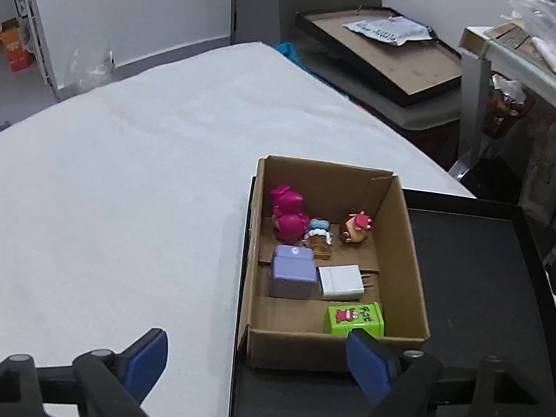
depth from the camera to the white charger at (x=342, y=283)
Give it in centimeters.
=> 37.9 centimeters
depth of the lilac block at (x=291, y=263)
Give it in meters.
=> 0.363 meters
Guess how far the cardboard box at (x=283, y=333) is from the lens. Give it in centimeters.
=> 27.3 centimeters
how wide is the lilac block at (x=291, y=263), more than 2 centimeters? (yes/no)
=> yes
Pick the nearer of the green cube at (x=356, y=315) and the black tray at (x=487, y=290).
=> the green cube
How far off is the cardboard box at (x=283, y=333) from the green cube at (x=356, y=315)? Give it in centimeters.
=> 8.4 centimeters
